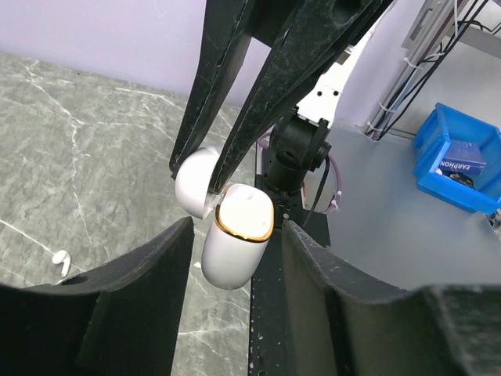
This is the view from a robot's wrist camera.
Q: Looking down the gripper's axis, how far ahead of the tips is the tiny white earbud at (x=61, y=258)? Use centimeters. Roughly is fine.
A: 8
Q: Does the tiny white earbud at (x=61, y=258) lie on the left-hand or right-hand side of the gripper?
A: left
